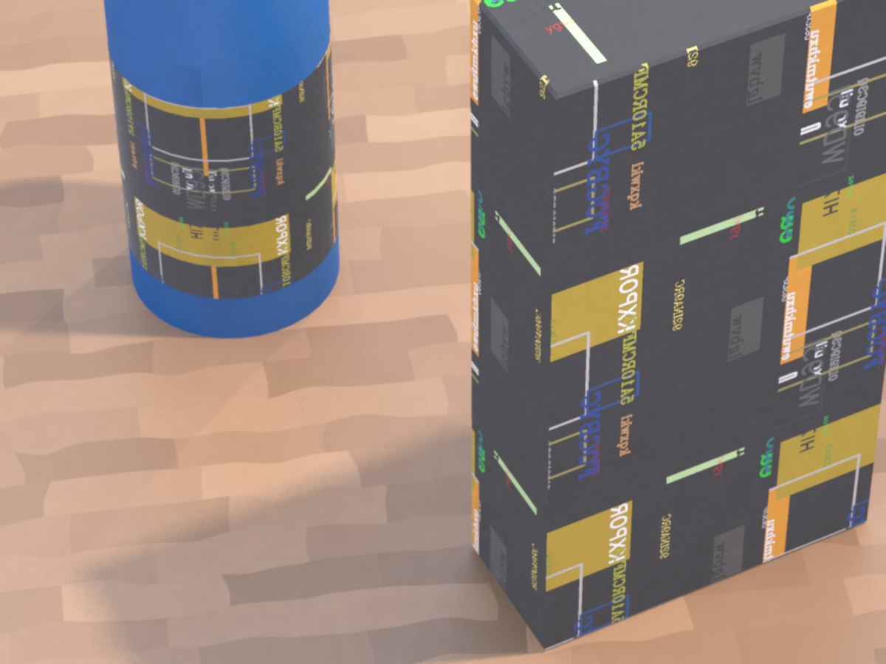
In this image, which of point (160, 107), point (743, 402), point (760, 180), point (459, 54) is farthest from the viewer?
point (459, 54)

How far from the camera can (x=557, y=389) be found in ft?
2.48

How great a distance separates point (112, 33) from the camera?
2.770ft

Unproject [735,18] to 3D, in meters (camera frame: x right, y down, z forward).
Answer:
(0.062, -0.067, 0.711)

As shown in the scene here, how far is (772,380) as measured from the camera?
2.596 ft

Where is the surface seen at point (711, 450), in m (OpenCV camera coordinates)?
(0.064, 0.028, 0.798)

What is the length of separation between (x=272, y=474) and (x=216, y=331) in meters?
0.05

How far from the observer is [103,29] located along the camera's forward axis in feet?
3.25

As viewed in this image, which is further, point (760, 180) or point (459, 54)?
point (459, 54)

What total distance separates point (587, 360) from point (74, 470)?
17.1 cm

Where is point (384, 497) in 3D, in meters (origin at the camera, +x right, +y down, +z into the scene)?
(-0.015, 0.043, 0.856)

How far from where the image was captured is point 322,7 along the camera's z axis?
84.6 centimetres

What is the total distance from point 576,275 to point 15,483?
0.20 meters

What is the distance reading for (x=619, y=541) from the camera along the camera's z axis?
2.639 feet

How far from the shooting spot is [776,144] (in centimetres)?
73.6

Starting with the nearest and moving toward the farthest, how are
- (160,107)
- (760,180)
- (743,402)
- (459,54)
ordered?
(760,180) < (743,402) < (160,107) < (459,54)

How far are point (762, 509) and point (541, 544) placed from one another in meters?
0.06

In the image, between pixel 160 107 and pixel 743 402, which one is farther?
pixel 160 107

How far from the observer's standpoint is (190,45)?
0.83m

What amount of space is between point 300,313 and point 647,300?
17.3 cm

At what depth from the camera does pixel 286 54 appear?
32.96 inches

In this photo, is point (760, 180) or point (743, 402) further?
point (743, 402)

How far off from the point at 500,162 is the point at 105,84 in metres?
0.27
